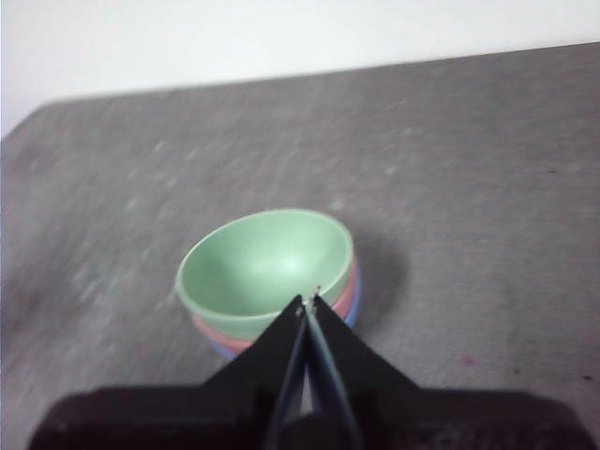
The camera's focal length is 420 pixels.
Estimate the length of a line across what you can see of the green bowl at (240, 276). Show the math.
True size ≈ 15.0 cm
Edges: (185, 305), (349, 232)
Size in the image = √((349 - 185)² + (305 - 232)²) = 180 px
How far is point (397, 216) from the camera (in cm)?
49.9
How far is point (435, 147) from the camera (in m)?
0.564
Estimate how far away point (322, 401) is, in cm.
10.0
